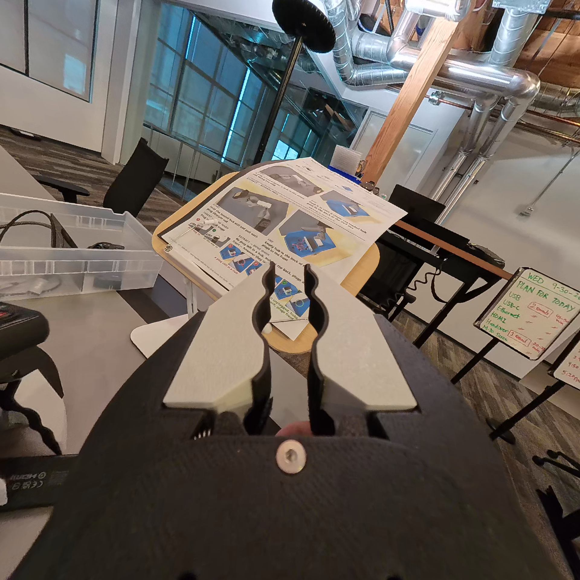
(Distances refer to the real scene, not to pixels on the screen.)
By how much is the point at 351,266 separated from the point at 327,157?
15.738 ft

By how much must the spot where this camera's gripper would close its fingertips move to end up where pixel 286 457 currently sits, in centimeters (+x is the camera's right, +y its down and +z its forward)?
(-0.1, 5.0, -10.1)

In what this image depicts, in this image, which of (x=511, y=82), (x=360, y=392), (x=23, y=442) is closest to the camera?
(x=360, y=392)

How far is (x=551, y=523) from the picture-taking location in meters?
1.559

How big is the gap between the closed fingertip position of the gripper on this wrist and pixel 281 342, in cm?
18.9

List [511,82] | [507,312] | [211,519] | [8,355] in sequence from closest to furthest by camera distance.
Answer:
[211,519], [8,355], [507,312], [511,82]

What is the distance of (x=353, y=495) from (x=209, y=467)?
0.028 m

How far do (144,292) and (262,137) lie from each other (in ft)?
5.124

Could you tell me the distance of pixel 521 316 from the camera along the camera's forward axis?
102.3cm

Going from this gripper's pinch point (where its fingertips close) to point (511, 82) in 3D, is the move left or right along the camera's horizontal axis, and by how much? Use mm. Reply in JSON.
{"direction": "right", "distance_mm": 1797}

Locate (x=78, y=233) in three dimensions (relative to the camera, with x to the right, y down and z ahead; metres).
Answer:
(-0.489, -0.131, 0.564)

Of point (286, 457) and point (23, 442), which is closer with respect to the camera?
point (286, 457)

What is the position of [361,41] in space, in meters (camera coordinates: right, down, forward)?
(0.802, -2.777, 2.720)

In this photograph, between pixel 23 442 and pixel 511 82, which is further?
pixel 511 82

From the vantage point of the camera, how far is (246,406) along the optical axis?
2.78 inches

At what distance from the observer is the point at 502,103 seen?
7.808ft

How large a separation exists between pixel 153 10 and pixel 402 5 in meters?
3.597

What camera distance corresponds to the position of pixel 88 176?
3.290 m

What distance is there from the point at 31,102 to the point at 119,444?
567.7cm

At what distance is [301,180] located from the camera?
49.1 centimetres

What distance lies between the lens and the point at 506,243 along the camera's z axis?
3.420 metres

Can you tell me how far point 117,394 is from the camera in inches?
2.57

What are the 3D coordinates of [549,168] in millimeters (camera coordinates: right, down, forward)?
(3321, -1559, 3112)

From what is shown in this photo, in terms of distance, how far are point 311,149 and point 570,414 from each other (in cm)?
585.1

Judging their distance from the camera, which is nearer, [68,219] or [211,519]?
[211,519]

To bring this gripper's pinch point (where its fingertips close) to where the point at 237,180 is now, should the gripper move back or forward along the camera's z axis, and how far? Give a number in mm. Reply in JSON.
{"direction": "forward", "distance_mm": 312}

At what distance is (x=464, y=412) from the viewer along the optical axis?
0.204 ft
